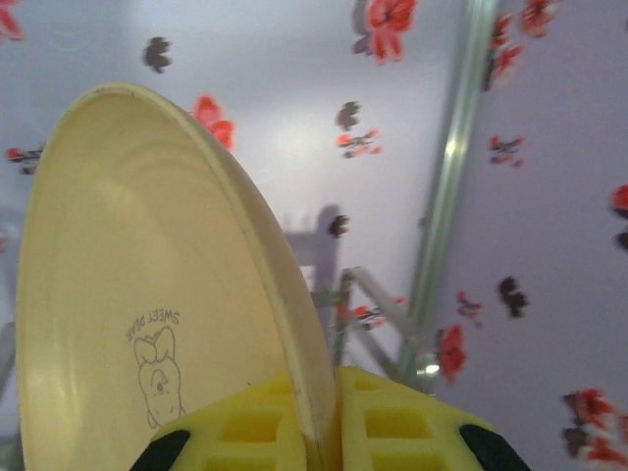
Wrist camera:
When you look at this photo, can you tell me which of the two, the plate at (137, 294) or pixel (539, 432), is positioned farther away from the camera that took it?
pixel (539, 432)
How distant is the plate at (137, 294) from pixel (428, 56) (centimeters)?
53.2 centimeters
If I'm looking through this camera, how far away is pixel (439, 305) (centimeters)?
68.2 centimeters
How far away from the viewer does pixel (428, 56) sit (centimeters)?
54.3 centimeters
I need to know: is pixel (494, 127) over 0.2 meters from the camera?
yes
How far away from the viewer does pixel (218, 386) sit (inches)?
4.9 inches
